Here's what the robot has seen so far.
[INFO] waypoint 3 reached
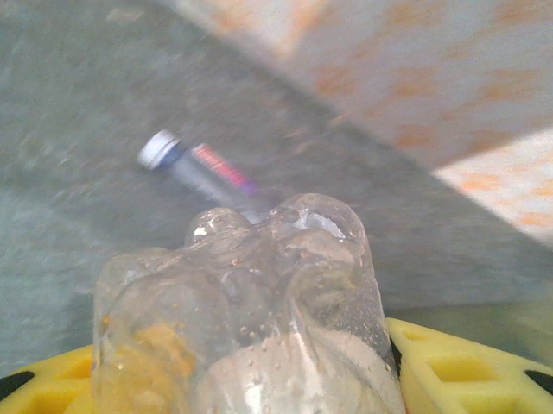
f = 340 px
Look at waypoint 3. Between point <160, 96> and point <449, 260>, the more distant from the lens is point <449, 260>.
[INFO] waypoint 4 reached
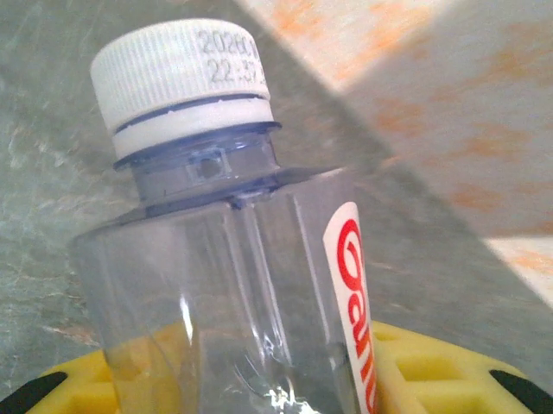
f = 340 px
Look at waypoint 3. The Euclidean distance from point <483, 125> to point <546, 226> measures 28.8 cm.
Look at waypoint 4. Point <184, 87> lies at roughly 6.5 cm from the camera.
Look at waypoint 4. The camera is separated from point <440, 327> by 39.5 cm.
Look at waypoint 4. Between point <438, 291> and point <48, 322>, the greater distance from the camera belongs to point <438, 291>.
